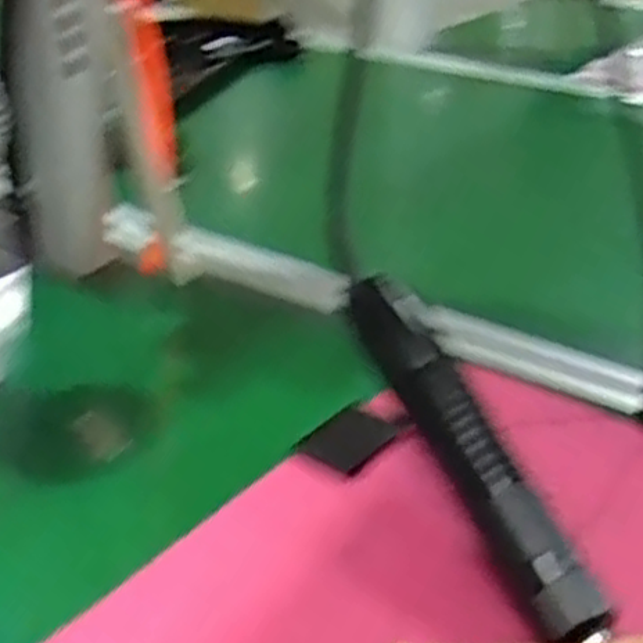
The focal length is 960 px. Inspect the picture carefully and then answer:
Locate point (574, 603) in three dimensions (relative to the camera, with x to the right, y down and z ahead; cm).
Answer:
(9.9, 11.0, 38.1)

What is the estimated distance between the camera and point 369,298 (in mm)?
473

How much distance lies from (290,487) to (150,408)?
0.350 ft

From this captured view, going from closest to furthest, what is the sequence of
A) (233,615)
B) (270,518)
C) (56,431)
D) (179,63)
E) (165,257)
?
(233,615)
(270,518)
(56,431)
(165,257)
(179,63)

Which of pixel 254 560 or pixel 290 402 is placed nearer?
pixel 254 560

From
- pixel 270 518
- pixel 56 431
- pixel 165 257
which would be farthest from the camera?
pixel 165 257

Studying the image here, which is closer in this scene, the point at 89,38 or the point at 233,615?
the point at 233,615

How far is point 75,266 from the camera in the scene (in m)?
0.694

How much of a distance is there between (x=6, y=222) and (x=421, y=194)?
3.203ft

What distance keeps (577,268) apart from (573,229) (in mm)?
107

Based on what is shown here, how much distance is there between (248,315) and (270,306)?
1.6 centimetres

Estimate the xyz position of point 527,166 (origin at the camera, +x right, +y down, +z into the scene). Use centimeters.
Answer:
(29.5, -22.2, 136.6)

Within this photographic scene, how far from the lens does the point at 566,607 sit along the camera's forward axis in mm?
382

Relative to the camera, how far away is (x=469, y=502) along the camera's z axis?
422 mm

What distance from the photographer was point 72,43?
61.3 cm

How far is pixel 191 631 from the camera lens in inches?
15.37

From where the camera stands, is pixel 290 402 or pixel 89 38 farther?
pixel 89 38

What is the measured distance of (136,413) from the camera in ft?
1.748

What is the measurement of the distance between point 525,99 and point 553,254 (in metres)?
0.385

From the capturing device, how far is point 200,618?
0.395 metres

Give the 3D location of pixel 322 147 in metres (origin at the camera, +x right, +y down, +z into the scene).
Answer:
(0.001, -0.279, 1.532)

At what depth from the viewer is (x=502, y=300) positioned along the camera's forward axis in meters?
1.673

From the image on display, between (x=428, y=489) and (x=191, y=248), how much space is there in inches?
13.06
